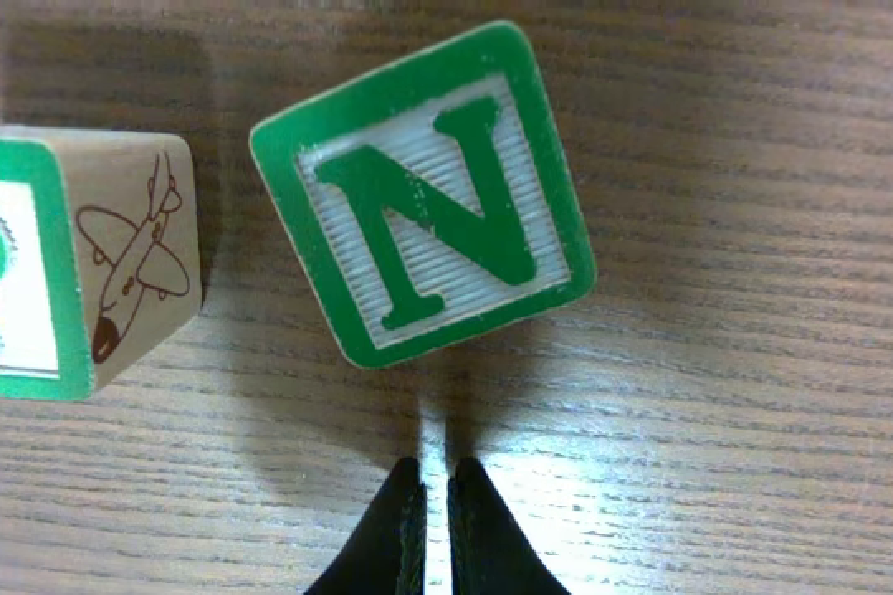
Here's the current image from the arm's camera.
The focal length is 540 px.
I need the width of the block @ 412,162.
Answer:
3cm
The block @ 412,162 is how far from the camera?
Answer:
6cm
